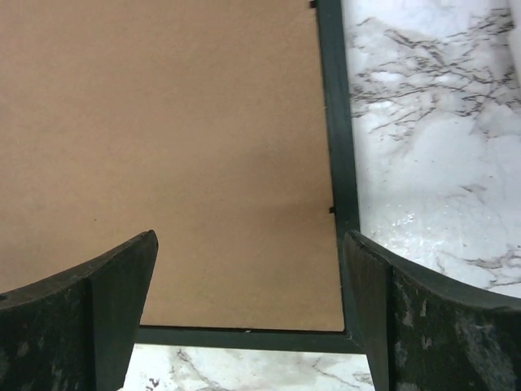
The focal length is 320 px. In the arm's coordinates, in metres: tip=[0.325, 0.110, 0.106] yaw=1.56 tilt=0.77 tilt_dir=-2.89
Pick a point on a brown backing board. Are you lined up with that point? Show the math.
Brown backing board: at (168, 117)
Spot straight below the gripper: (283, 210)
Gap right in the picture ≈ -0.086 m
Gap up in the picture ≈ 0.068 m
Picture right, in the arm's axes = (cos(yaw), sin(yaw)) = (cos(1.56), sin(1.56)) = (0.011, 1.000)
Picture up, in the arm's axes = (-sin(yaw), cos(yaw)) = (-1.000, 0.011)
Move = gap right × picture right + gap up × picture up = -0.086 × (0.011, 1.000) + 0.068 × (-1.000, 0.011) = (-0.069, -0.085) m
Goal = tip + move = (0.325, 0.110) + (-0.069, -0.085) = (0.256, 0.025) m
Distance to move = √((-0.069)² + (-0.085)²) = 0.109 m
Lined up (within 0.02 m)? 0.109 ≥ 0.02, so no
